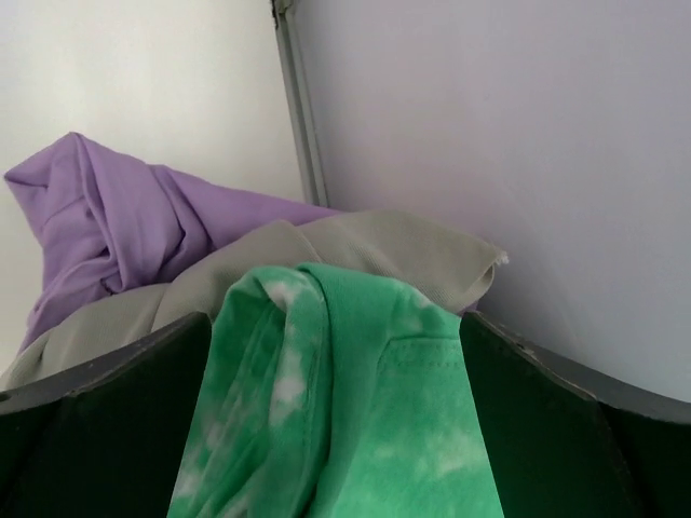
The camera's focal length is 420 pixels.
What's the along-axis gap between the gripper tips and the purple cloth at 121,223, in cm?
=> 4.9 cm
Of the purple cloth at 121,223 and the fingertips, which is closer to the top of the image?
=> The purple cloth at 121,223
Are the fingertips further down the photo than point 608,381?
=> No
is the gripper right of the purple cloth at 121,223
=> Yes
